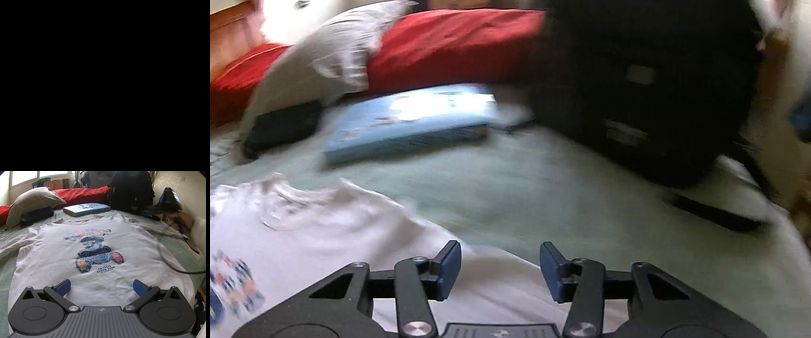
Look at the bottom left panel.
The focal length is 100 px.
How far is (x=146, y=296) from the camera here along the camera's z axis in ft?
0.237

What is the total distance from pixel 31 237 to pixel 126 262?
30.9 cm

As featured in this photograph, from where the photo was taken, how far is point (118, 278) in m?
0.166

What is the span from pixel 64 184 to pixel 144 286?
195.2cm

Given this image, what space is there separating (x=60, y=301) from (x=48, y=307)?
0.013m

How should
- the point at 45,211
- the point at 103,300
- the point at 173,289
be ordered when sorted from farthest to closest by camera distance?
the point at 45,211 → the point at 103,300 → the point at 173,289

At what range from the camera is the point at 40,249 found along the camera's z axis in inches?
8.28

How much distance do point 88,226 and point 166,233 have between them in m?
0.364

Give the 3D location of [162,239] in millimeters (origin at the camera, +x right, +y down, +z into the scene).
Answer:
(241, -70, 325)

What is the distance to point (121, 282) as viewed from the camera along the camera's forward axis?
0.160 meters

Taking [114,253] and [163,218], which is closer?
[114,253]

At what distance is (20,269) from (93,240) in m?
0.200

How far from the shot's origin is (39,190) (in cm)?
46.3

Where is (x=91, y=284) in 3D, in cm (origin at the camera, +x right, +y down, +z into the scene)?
(-1.7, 4.4, 15.4)

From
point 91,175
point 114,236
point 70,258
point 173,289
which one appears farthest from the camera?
point 91,175

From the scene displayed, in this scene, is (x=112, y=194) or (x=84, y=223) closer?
(x=84, y=223)

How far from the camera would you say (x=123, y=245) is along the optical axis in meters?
0.246

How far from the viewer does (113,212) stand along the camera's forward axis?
52.9 centimetres

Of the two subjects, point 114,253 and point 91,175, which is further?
point 91,175

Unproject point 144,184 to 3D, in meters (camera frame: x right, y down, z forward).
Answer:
(0.305, -0.527, 0.490)

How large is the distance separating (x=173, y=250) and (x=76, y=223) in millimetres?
383

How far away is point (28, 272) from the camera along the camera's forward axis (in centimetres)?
15.1

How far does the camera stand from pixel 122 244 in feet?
0.828
